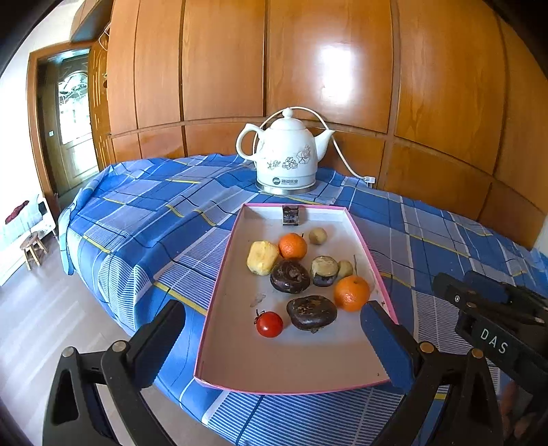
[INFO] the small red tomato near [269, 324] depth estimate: 19 centimetres
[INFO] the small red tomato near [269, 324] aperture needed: 3 centimetres
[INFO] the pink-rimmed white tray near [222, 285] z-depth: 24 centimetres
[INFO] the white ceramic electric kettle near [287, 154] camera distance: 43 centimetres
